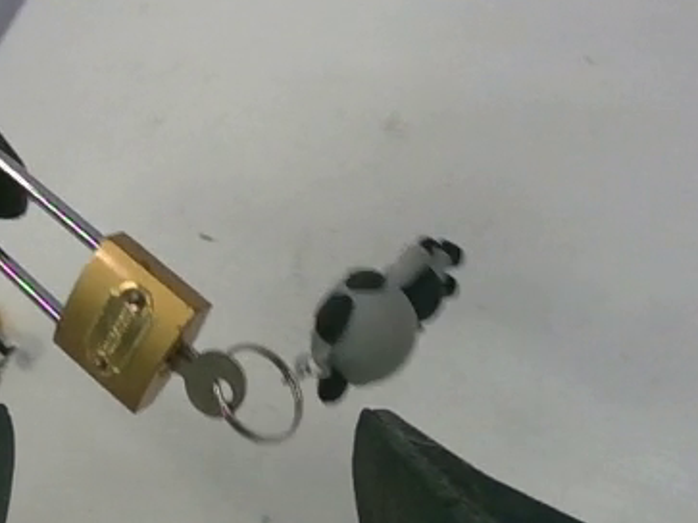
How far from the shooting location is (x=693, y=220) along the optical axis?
14.90 inches

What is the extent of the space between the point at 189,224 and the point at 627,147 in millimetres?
254

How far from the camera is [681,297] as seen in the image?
1.197ft

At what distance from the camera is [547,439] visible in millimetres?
360

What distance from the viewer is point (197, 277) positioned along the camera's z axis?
0.500 meters

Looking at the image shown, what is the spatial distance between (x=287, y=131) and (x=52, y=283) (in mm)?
198

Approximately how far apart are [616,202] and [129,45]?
41.3 cm

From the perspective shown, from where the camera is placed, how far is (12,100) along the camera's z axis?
71.6cm

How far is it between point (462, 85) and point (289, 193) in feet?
0.365

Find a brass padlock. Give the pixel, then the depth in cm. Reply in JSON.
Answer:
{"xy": [131, 325], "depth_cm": 16.7}

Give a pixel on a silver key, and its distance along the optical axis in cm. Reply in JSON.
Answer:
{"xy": [210, 377], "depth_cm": 16.8}

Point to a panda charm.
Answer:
[373,322]

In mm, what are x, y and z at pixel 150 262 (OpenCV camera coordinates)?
(-41, 0, 169)

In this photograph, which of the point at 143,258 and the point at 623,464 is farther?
the point at 623,464

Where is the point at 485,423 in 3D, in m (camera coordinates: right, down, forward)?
(0.058, 0.071, 0.375)

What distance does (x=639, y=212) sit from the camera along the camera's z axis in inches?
15.40

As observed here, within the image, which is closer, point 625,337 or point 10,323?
point 625,337

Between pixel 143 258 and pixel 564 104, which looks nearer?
pixel 143 258

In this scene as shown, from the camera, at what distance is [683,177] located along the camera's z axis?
389 millimetres

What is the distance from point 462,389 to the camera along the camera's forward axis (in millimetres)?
388
